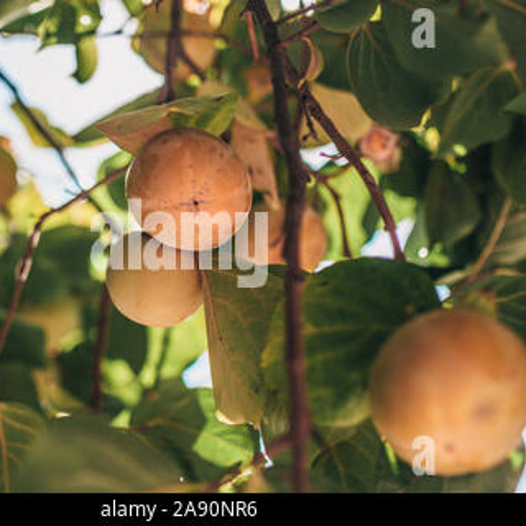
Operator: the depth at the green leaf at column 393, row 474?
A) 5.1 inches
B) 9.9 inches
C) 37.2 inches
D) 19.2 inches
Robot: D
Operator: Find the depth of the unripe persimmon at column 452, row 390.
A) 9.3 inches
B) 22.5 inches
C) 14.4 inches
Robot: C
